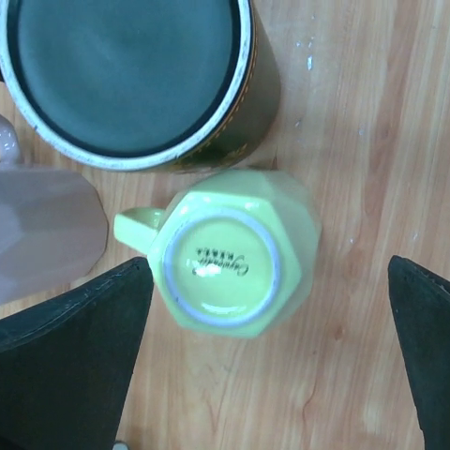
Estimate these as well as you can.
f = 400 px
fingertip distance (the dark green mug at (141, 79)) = 8.5 centimeters
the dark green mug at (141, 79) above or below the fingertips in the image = above
